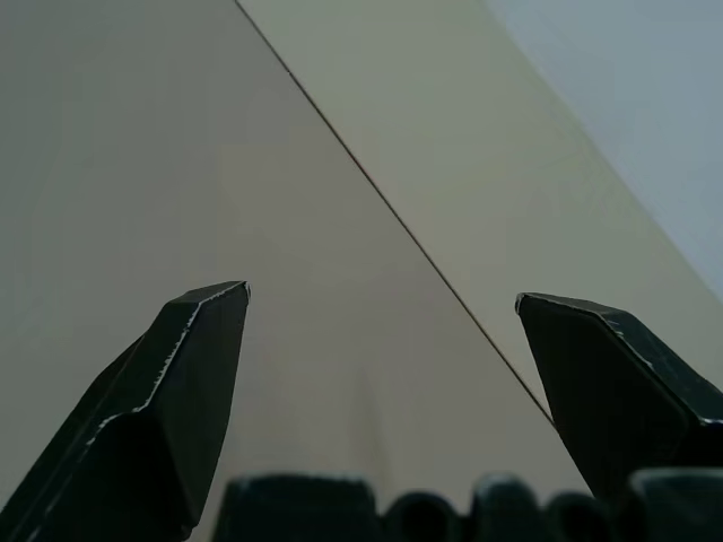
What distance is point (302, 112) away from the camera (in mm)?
301

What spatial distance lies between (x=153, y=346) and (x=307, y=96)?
258mm

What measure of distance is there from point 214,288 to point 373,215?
20.0 cm

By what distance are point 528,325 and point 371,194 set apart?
21.3cm

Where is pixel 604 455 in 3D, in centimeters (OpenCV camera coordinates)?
(4.0, 3.0, 7.1)

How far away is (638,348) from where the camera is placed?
65mm

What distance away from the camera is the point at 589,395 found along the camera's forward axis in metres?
0.07

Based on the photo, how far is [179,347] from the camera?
6.4 cm

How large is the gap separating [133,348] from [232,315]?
0.03 metres

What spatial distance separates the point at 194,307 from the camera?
2.89 inches

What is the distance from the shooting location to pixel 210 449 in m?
0.07

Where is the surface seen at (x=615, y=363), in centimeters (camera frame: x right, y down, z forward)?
(4.0, 1.4, 6.7)

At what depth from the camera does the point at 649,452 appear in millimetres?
62

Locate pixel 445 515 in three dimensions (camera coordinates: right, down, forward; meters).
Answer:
(0.012, 0.032, 0.057)

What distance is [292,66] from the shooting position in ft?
0.95

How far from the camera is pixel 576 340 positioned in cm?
7.7

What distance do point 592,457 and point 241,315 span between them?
0.07 m
